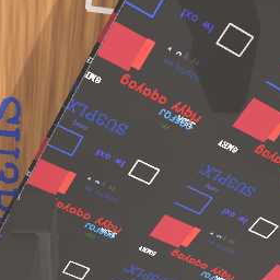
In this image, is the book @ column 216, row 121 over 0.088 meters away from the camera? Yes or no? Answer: Yes.
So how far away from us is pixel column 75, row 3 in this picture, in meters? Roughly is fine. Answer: Looks like 0.13 meters.
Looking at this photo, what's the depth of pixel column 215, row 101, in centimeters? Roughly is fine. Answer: It's about 13 centimeters away.
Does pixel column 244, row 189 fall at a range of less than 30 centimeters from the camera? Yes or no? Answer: Yes.
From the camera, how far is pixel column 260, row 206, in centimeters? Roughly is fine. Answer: 15 centimeters.
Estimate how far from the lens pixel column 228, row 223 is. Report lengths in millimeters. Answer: Roughly 153 millimeters.
